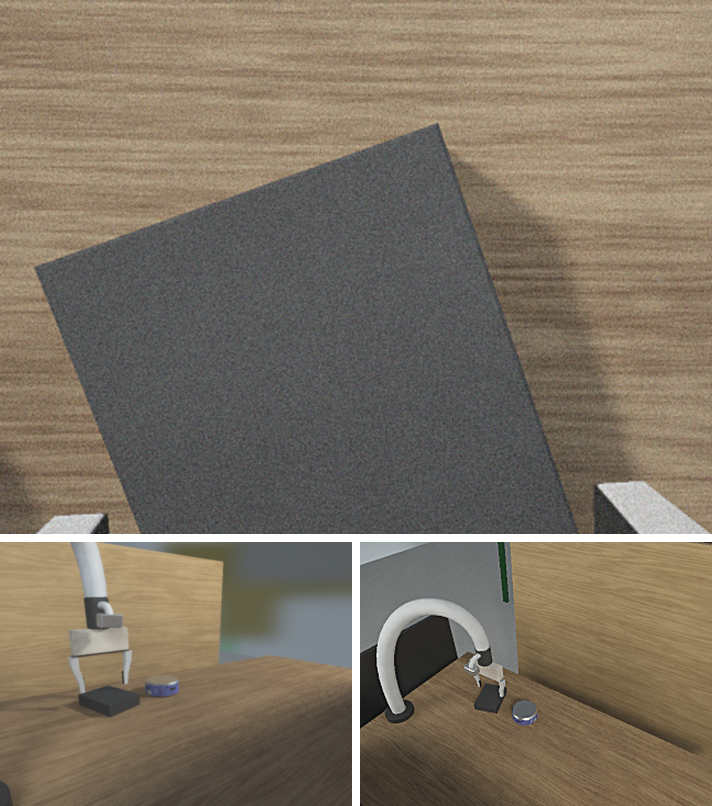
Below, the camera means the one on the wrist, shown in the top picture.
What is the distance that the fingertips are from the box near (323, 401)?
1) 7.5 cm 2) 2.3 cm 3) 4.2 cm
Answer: 2
